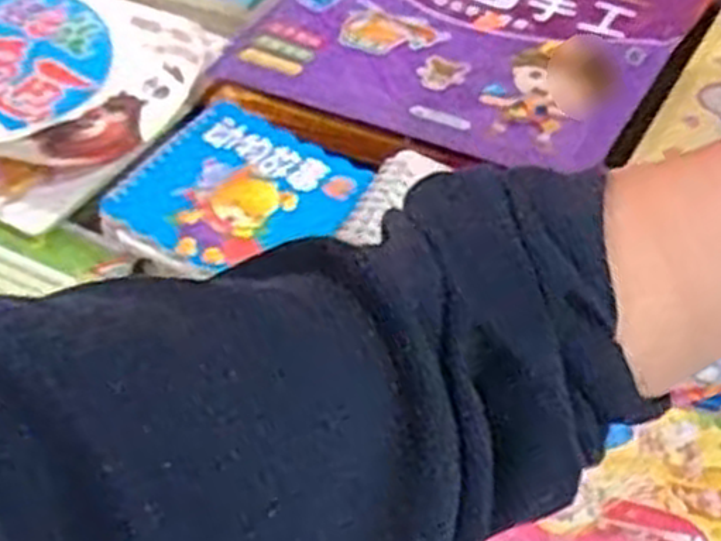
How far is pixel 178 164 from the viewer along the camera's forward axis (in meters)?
0.766

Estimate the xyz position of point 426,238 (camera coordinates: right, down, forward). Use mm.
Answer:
(21, -10, 330)

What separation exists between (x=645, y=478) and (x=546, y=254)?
250 millimetres

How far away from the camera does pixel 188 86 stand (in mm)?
836

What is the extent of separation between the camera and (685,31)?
0.791 meters

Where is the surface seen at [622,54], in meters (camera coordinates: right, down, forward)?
(0.185, -0.153, 0.756)

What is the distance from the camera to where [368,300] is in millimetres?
310

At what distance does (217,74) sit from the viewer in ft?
2.666

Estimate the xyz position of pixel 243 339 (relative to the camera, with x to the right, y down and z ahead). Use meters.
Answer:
(-0.027, 0.017, 0.275)

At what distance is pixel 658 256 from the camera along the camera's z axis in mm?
321

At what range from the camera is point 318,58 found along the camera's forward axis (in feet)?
2.610

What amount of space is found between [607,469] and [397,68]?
35.7 centimetres

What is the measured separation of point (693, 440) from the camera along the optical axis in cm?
54.0

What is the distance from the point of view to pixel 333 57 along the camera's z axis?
0.792 meters
